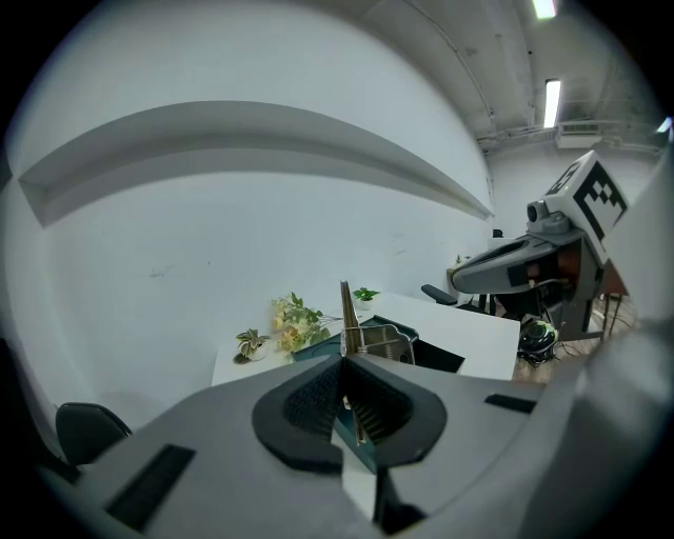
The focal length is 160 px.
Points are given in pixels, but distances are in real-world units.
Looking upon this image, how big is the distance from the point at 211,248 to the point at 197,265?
6.6cm

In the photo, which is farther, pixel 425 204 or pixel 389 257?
pixel 425 204

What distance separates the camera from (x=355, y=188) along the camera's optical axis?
0.668 m

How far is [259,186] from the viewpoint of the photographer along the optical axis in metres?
0.458

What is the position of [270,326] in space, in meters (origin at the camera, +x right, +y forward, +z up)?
(-0.243, 0.514, -0.196)

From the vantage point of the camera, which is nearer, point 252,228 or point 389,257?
point 252,228

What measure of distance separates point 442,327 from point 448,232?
1198 mm

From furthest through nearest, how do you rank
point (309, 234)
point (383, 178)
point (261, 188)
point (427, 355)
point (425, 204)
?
point (425, 204)
point (383, 178)
point (309, 234)
point (261, 188)
point (427, 355)

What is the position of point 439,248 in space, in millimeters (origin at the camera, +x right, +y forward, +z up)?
(821, 1171, 183)

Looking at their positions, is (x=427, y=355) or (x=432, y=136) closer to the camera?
(x=427, y=355)

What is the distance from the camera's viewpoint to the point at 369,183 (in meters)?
0.709

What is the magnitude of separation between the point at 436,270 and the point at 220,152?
1455 mm

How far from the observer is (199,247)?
379 mm

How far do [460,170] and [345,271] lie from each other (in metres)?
1.469

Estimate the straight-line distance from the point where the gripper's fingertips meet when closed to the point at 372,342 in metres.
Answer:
0.020

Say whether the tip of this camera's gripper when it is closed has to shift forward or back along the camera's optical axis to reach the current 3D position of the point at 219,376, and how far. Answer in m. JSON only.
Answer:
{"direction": "forward", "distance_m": 0.197}

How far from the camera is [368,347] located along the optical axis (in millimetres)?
115

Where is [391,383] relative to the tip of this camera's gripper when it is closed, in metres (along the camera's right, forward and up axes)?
(0.017, -0.045, -0.001)

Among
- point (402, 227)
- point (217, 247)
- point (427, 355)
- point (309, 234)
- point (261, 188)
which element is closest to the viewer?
point (427, 355)

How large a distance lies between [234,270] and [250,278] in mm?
56

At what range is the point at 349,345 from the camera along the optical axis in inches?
4.51

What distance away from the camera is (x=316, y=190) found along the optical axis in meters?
0.569

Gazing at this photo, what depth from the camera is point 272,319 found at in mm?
517

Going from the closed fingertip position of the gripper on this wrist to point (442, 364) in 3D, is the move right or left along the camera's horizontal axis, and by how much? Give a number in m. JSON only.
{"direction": "right", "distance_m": 0.200}

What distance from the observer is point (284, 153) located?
485 millimetres

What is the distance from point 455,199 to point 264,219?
1.823 meters

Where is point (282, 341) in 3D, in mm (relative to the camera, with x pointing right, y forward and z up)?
(-155, 401, -193)
